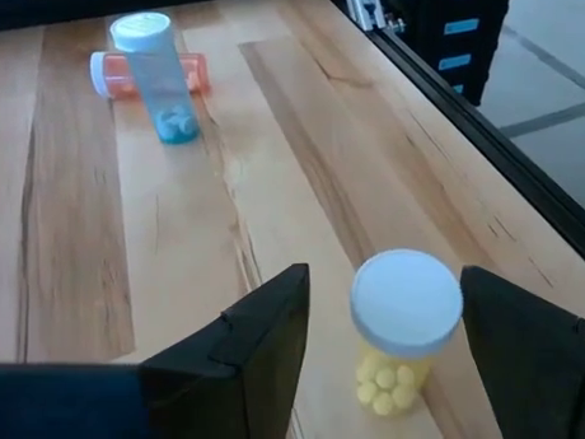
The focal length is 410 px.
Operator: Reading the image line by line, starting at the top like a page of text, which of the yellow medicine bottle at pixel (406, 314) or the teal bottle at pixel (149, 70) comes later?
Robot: the yellow medicine bottle
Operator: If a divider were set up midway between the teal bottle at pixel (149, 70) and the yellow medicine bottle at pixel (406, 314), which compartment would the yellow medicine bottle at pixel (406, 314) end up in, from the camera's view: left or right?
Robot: right
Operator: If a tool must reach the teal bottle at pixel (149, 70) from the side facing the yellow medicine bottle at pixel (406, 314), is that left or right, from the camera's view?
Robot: right
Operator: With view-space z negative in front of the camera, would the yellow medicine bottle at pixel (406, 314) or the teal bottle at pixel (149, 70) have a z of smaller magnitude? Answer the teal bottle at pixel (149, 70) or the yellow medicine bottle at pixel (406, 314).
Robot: the yellow medicine bottle
